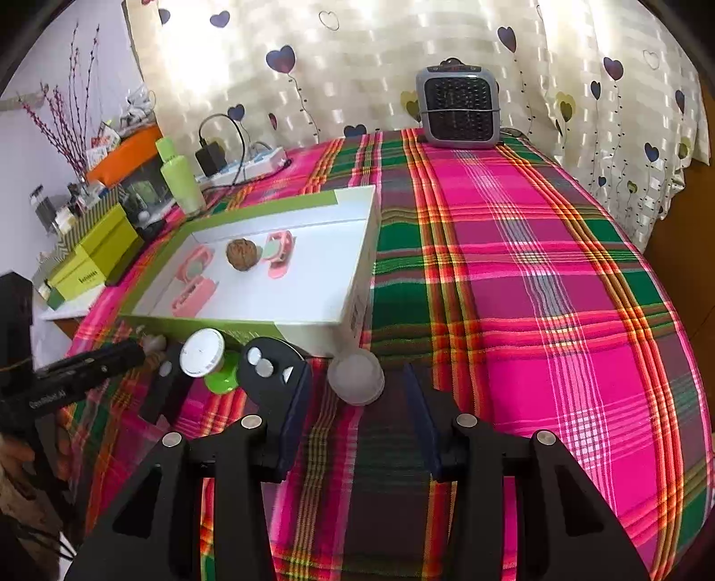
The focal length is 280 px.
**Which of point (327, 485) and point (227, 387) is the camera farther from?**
point (227, 387)

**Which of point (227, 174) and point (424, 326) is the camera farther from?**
point (227, 174)

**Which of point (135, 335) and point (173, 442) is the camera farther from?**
point (135, 335)

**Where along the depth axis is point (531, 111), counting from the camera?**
0.395 meters

